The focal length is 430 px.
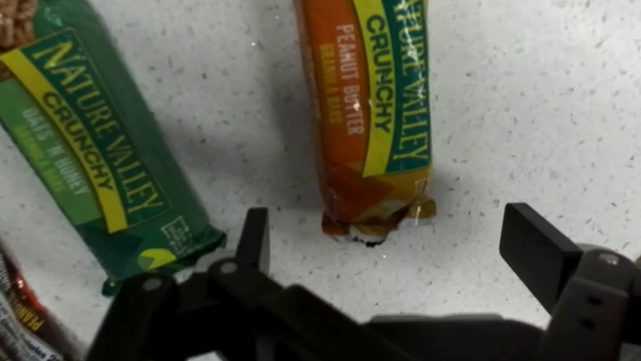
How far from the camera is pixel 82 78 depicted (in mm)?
131

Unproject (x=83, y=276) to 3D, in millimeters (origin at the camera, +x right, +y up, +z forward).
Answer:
(-104, -42, 187)

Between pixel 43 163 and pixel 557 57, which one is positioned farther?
pixel 557 57

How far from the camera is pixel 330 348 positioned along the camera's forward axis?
78 millimetres

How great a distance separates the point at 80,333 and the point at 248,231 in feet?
0.41

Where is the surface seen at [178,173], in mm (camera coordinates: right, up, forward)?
(-54, 3, 163)

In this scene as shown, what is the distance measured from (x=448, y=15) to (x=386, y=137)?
2.04 inches

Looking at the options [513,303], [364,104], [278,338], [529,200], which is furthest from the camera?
[513,303]

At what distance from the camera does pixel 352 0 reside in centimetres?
12.6

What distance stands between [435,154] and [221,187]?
3.45 inches

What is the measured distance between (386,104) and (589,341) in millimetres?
84

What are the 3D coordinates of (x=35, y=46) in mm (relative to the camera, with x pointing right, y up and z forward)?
(-85, 40, 126)

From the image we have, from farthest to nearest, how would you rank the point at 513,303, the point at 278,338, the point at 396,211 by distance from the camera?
the point at 513,303, the point at 396,211, the point at 278,338

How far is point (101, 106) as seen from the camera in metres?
0.14

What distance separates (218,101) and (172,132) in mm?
22

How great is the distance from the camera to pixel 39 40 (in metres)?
0.13

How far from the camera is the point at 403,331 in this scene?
3.56 inches

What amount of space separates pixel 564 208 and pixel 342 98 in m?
0.12

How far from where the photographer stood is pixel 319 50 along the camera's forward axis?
132 millimetres

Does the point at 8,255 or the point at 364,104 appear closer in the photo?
the point at 364,104

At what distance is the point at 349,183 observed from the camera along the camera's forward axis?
0.492ft

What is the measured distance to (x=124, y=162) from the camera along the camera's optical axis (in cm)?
14.3
